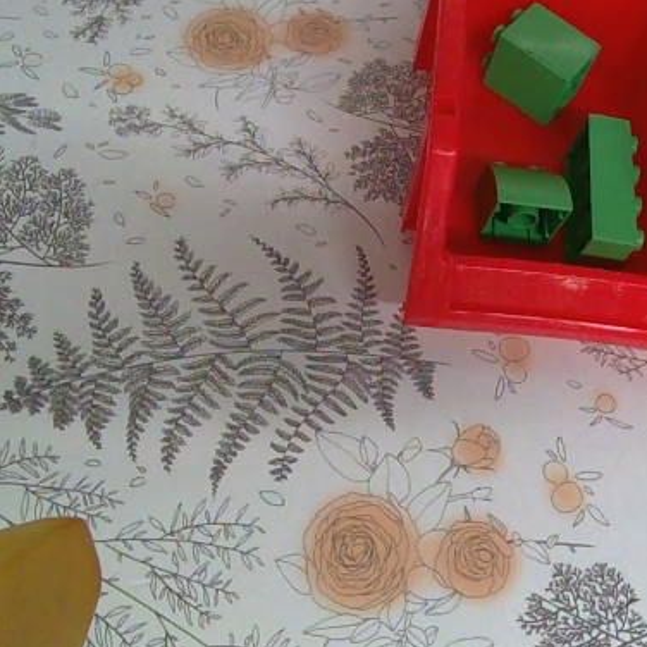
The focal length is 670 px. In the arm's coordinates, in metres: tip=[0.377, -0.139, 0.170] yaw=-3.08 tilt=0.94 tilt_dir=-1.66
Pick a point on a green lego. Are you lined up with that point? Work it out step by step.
Green lego: pixel (539, 62)
Where the gripper would land if it went straight down: (342, 602)
Gap right in the picture ≈ 0.075 m
Gap up in the picture ≈ 0.218 m
Picture right, in the arm's axes = (cos(yaw), sin(yaw)) = (cos(-3.08), sin(-3.08)) = (-0.998, -0.062)
Picture up, in the arm's axes = (-sin(yaw), cos(yaw)) = (0.062, -0.998)
Move = gap right × picture right + gap up × picture up = 0.075 × (-0.998, -0.062) + 0.218 × (0.062, -0.998) = (-0.061, -0.222) m
Target = tip + move = (0.377, -0.139) + (-0.061, -0.222) = (0.316, -0.361) m
Distance to move = √((-0.061)² + (-0.222)²) = 0.230 m
Lined up (within 0.02 m)? 0.230 ≥ 0.02, so no
